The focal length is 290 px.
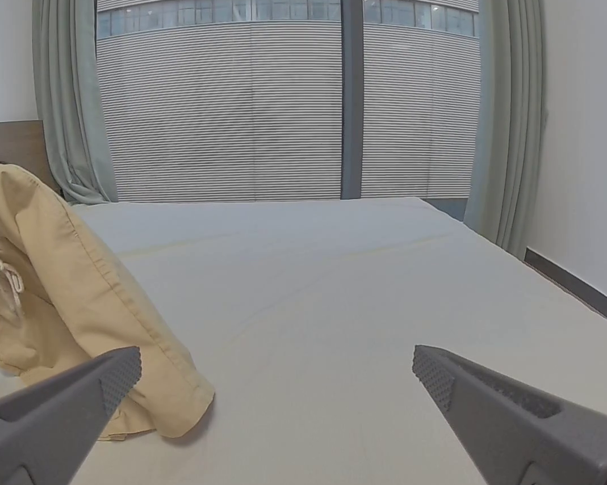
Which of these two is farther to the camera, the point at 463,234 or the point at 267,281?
the point at 463,234

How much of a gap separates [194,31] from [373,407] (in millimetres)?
1672

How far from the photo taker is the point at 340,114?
1479 millimetres

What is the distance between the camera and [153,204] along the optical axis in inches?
53.15

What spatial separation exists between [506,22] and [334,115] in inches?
42.72

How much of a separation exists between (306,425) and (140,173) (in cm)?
153.2

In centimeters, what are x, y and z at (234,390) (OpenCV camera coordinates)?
(-10.2, 23.3, 43.2)

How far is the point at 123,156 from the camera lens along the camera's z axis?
1.392 meters

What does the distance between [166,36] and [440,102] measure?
1504mm

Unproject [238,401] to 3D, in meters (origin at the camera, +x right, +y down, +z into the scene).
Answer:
(-0.093, 0.241, 0.414)

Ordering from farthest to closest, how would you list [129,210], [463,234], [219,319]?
[129,210]
[463,234]
[219,319]

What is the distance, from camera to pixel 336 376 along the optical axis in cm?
46.6

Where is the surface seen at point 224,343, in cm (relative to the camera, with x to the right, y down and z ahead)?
(-14.4, 19.0, 52.7)

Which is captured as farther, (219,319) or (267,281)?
(267,281)

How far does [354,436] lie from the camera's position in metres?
0.366

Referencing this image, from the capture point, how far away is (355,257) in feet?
2.850

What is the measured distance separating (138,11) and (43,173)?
3.257 feet

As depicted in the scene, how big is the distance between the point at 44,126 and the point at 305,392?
5.350 ft

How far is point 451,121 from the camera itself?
56.54 inches

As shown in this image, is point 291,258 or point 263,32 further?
point 263,32

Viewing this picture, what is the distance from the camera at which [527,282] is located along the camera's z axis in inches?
27.57

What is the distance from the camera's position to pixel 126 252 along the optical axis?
0.837 m

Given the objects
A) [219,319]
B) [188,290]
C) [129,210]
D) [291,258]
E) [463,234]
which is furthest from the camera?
[129,210]
